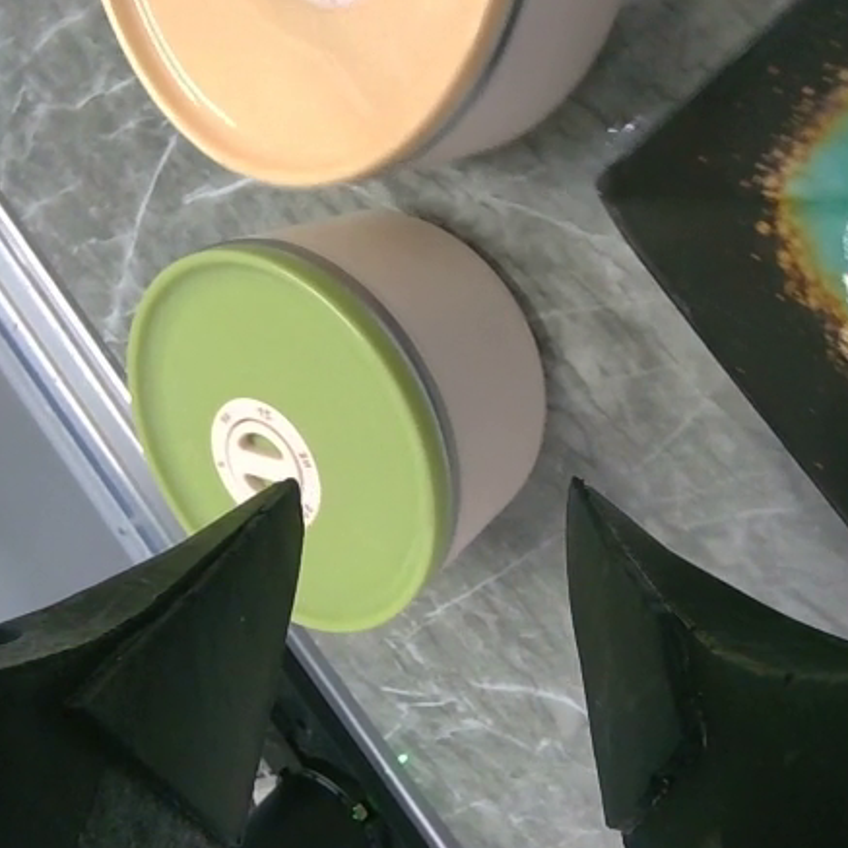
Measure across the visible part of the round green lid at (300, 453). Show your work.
Real size ≈ 10.9 cm
Opposite edges: (200, 253), (384, 619)
Size in the image = √((384 − 200)² + (619 − 253)²) = 410 px
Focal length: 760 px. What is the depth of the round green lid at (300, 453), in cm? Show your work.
Depth = focal length × real size ÷ size in the image = 760 × 10.9 ÷ 410 = 20.2 cm
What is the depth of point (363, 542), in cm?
20.6
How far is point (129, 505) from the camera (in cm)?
40.7
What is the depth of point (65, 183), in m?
0.337
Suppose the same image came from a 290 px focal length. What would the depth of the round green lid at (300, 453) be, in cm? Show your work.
Depth = focal length × real size ÷ size in the image = 290 × 10.9 ÷ 410 = 7.7 cm
